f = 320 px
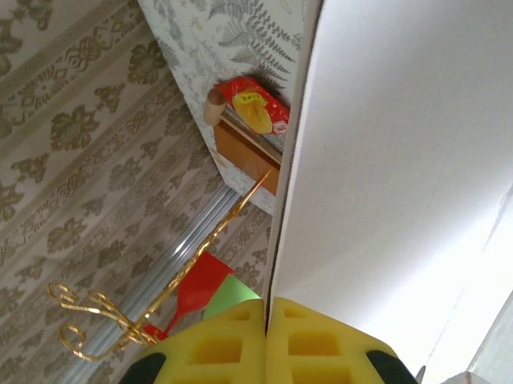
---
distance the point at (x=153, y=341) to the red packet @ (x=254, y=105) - 36.9 centimetres
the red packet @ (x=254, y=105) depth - 36.4 centimetres
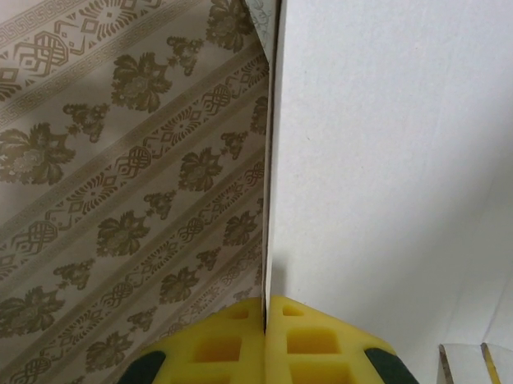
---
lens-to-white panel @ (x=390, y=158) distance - 13.4 centimetres
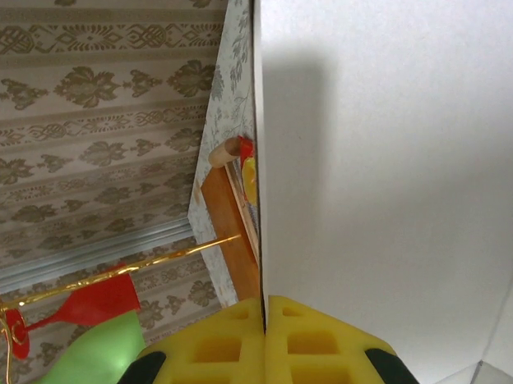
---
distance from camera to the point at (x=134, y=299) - 50.3 centimetres
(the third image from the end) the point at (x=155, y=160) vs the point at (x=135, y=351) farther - the point at (x=135, y=351)
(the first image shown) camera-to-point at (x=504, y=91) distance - 12.4 centimetres
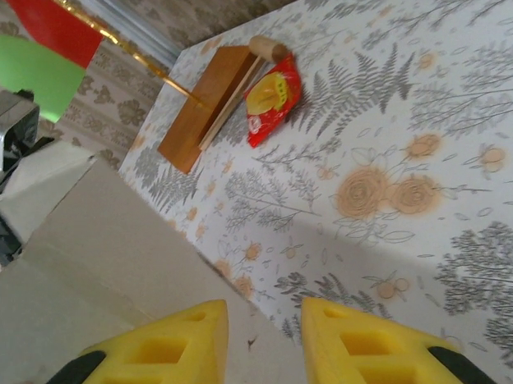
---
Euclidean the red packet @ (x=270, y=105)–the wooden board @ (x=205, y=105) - 15.7 centimetres
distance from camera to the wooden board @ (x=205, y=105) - 49.3 centimetres
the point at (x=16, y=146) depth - 23.1 centimetres
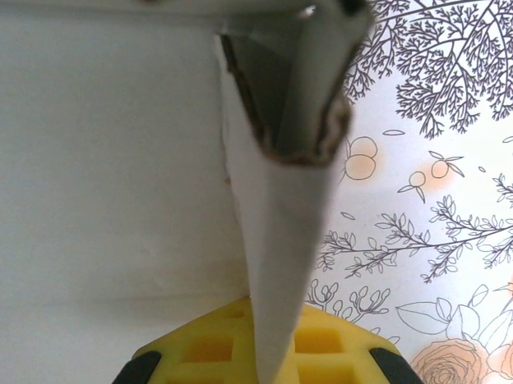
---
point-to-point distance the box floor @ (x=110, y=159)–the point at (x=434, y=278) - 12.6 centimetres
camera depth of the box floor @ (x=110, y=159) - 9.9 centimetres
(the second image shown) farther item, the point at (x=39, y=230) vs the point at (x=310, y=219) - the point at (x=39, y=230)
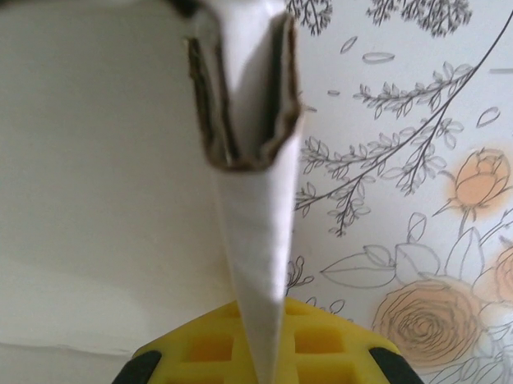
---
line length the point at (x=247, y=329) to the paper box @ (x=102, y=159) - 7.7 centimetres
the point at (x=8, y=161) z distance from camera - 11.2 centimetres
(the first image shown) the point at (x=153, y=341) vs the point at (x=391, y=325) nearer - the point at (x=391, y=325)
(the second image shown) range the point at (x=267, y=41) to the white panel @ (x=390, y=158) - 32.9 centimetres
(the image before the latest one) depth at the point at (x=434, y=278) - 12.5 centimetres
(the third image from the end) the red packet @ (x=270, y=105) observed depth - 37.2 centimetres
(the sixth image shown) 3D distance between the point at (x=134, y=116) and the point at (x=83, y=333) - 9.2 centimetres
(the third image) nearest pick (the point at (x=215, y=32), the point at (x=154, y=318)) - the point at (x=215, y=32)
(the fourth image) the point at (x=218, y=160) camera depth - 43.3 centimetres
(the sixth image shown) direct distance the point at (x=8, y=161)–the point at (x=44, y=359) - 8.6 centimetres
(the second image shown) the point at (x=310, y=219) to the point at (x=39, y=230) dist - 34.8 centimetres
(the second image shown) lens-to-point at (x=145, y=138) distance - 39.3 centimetres
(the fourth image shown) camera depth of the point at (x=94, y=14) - 71.6 centimetres
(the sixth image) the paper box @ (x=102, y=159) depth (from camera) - 11.1 centimetres
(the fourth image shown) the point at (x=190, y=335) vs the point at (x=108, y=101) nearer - the point at (x=190, y=335)
